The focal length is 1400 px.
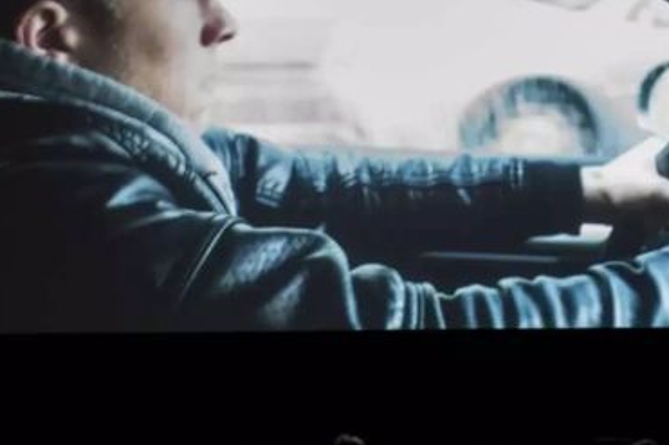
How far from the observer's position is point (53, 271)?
256 inches

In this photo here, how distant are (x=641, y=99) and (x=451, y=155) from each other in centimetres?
102

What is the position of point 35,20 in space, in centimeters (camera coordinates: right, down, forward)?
(-142, -95, 657)

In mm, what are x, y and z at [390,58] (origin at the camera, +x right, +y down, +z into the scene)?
(270, -802, 6912)

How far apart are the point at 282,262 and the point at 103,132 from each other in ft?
3.40

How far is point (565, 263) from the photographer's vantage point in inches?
273

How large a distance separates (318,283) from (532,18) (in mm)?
1735

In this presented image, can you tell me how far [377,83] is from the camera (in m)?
6.87

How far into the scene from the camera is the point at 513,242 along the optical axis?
6.87 m

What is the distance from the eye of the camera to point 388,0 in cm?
699

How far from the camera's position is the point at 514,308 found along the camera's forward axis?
22.6 ft

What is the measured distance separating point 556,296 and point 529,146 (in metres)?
0.74

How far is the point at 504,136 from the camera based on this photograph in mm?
6918

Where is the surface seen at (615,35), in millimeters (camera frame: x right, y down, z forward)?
(1401, -936, 7138)

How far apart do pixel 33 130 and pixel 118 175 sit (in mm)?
451

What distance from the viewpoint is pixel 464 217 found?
6.83 metres

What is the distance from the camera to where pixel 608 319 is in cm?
697

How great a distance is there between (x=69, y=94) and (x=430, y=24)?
1.82m
